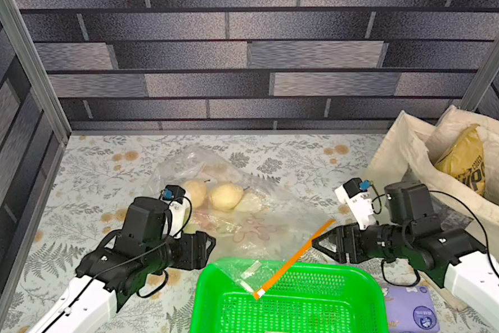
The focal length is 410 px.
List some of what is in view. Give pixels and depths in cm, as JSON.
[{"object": "purple tissue pack", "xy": [412, 310], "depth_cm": 82.8}]
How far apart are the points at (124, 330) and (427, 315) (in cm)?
62.8
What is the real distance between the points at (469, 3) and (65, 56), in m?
1.010
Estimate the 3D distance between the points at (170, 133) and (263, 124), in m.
0.285
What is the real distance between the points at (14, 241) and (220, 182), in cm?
53.6
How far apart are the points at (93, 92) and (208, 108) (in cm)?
33.0
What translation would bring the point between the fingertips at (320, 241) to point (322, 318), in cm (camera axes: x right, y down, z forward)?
2.0, 17.9, 7.5
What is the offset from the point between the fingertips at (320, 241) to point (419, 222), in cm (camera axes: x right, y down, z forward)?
12.1, -5.9, -16.9
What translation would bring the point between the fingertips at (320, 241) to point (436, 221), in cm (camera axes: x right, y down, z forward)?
15.0, -6.0, -16.3
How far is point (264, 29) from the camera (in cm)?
102.3
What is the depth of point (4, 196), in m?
0.966
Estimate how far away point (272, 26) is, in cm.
101.3
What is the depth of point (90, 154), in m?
1.185
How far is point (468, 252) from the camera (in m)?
0.566
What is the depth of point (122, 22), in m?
0.995
